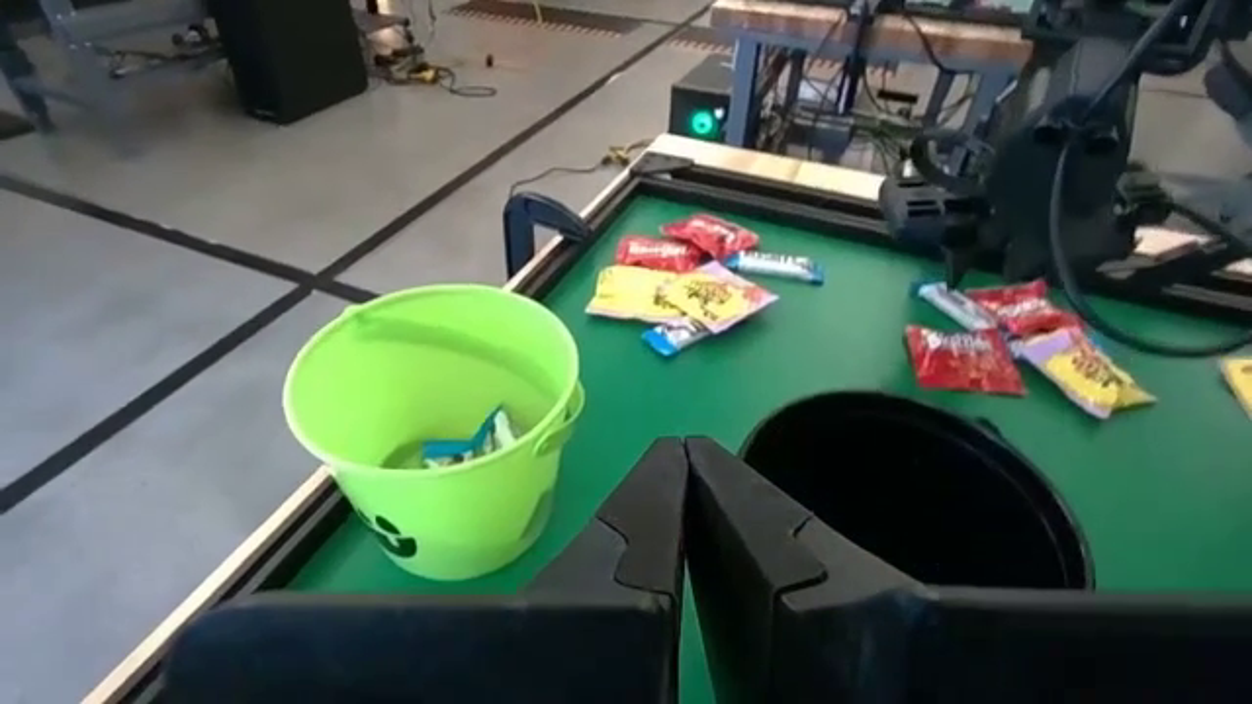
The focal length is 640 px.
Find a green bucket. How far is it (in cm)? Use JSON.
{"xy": [435, 419], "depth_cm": 42.2}
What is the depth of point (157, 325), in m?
1.887
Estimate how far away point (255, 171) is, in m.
2.692
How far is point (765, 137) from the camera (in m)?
2.337
